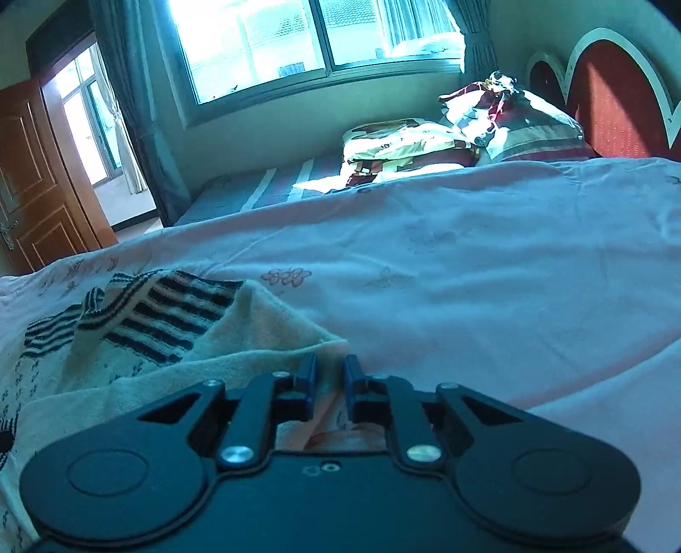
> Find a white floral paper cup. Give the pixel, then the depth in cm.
Not in view.
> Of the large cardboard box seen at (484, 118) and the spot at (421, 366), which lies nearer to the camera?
Not in the image.
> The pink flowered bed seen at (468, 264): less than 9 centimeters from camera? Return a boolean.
False
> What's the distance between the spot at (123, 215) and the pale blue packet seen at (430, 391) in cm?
Pale blue packet not found.
